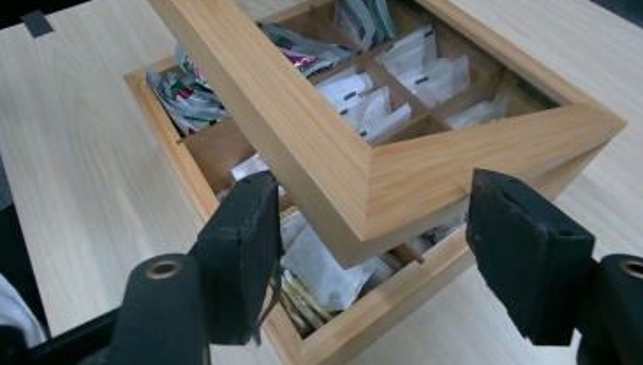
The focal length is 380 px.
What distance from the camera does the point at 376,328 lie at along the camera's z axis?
199 mm

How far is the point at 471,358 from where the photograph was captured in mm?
232

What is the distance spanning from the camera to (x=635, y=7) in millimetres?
1409

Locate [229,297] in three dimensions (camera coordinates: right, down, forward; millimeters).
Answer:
(-16, 21, 71)

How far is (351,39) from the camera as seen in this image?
27.8 cm

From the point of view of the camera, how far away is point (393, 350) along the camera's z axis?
23.7 centimetres

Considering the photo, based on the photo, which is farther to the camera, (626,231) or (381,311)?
(626,231)

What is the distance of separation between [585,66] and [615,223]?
0.179 m

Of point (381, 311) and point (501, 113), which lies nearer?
point (381, 311)

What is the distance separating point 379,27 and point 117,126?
241mm

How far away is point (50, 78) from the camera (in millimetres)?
380

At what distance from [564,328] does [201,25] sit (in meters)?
0.136

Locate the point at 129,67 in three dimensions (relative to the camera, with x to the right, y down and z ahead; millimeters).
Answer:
(-189, -114, 383)

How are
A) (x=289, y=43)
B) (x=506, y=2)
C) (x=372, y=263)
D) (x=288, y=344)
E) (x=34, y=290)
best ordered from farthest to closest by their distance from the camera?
(x=506, y=2) → (x=34, y=290) → (x=289, y=43) → (x=372, y=263) → (x=288, y=344)

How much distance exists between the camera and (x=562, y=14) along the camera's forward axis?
411 millimetres

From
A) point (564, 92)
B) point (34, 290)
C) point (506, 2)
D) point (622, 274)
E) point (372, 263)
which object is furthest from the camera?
point (506, 2)

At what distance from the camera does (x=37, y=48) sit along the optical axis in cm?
40.4

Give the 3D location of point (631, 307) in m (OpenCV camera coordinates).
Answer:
(0.044, 0.018, 0.053)

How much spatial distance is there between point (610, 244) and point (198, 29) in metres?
0.301

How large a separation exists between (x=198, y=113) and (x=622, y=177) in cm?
32.9

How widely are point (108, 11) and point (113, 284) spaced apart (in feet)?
1.073

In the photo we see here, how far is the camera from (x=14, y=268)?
1.066 feet

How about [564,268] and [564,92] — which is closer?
[564,268]
